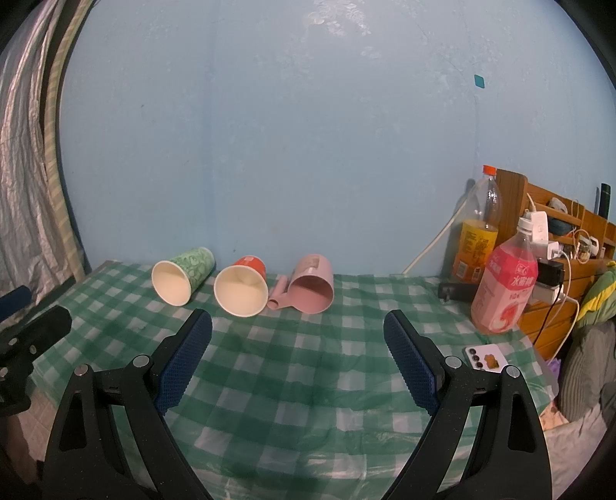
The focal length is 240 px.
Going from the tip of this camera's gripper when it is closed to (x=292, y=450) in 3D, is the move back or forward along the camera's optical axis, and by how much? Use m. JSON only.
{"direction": "forward", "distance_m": 0.041}

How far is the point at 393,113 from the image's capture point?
1.221 feet

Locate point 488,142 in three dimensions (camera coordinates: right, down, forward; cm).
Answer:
(42.3, -23.9, 36.6)

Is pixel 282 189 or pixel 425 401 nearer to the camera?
pixel 425 401

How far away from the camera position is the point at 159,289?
38.2cm

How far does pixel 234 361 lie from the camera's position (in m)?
0.282

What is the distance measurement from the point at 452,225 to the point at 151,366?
0.556 metres

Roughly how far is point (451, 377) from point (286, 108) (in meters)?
0.449

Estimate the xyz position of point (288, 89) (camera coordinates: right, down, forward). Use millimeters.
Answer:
(-20, -295, 367)

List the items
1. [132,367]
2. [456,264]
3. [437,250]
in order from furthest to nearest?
[437,250] → [456,264] → [132,367]

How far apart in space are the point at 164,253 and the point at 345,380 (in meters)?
0.486

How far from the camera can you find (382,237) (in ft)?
1.549

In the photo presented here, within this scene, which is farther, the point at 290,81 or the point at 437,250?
the point at 437,250

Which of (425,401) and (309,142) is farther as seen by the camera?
(309,142)

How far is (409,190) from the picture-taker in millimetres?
430

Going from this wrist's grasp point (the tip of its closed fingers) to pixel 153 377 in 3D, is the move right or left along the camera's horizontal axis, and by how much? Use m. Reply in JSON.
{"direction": "left", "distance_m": 0.050}

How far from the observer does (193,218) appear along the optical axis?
47.5 cm

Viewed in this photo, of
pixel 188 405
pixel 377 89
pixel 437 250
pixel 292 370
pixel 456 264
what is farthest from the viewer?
pixel 437 250

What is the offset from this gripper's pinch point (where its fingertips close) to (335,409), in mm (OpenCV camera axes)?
(38, 141, 89)

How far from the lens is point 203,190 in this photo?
451 mm

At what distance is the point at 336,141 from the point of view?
0.403 m

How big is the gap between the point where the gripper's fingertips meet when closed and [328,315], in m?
0.263

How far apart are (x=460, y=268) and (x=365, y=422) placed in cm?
37.8

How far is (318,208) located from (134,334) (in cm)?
40.5

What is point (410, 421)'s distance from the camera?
189 mm

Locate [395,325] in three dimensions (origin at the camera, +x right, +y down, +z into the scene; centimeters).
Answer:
(4.4, 3.5, 9.8)

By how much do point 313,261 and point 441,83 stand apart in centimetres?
45.5
